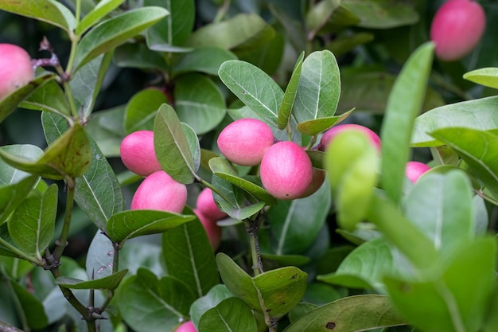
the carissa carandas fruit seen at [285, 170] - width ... 1.8 centimeters
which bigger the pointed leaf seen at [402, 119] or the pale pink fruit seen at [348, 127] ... the pointed leaf
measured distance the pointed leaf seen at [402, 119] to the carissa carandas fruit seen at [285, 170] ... 7.1 centimeters
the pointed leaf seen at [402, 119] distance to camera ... 27.2 centimeters
